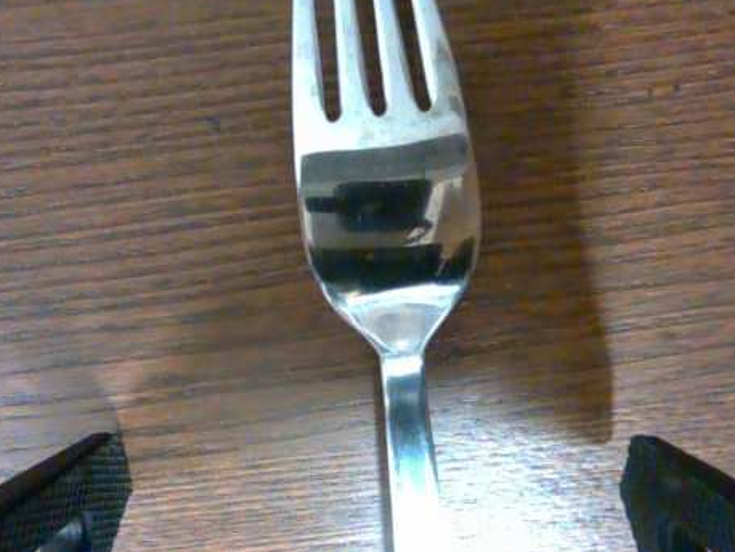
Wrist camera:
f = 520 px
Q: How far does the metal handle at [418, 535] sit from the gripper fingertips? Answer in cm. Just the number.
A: 2.0
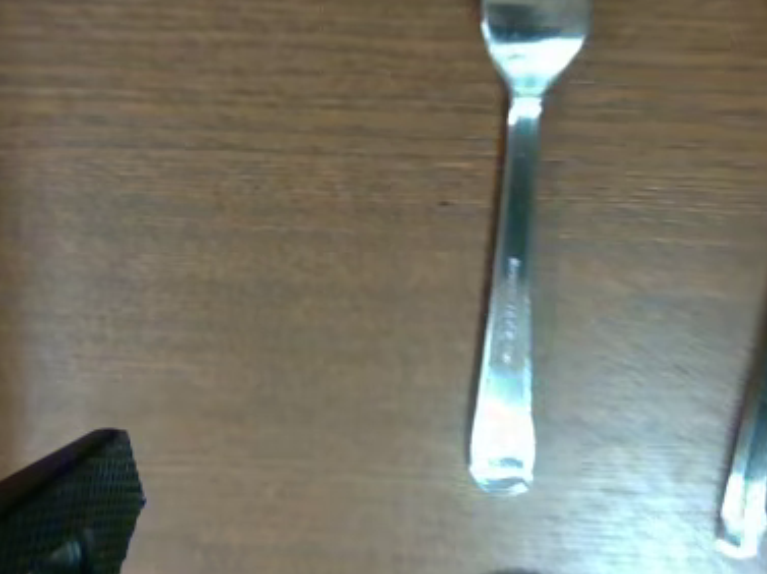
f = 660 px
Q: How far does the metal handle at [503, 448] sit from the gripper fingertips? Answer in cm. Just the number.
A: 11.4
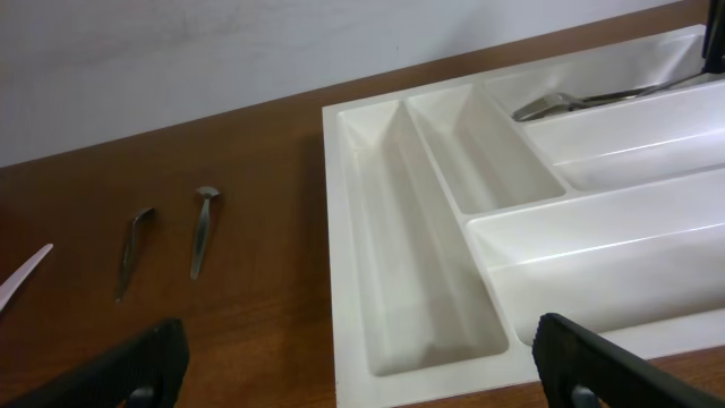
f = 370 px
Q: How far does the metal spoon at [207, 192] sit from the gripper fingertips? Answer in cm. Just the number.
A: 36.3
